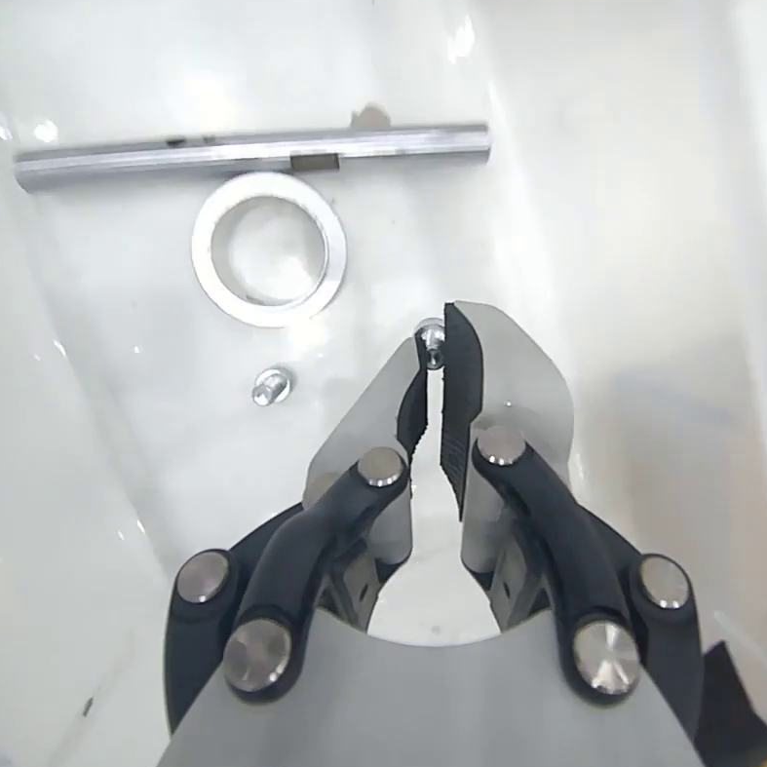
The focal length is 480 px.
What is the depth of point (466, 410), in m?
0.10
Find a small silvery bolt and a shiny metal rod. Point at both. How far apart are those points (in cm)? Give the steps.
Small silvery bolt: at (272, 387), depth ≈ 17.5 cm
Shiny metal rod: at (272, 151), depth ≈ 16.1 cm
Difference in the image plane ≈ 8.3 cm
Depth difference = 17.5 − 16.1 = 1.4 cm
Total distance = √(difference in the image plane² + depth difference²) = √(8.3² + 1.4²) = 8.4 cm
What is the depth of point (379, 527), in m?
0.08
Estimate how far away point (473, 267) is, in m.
0.18
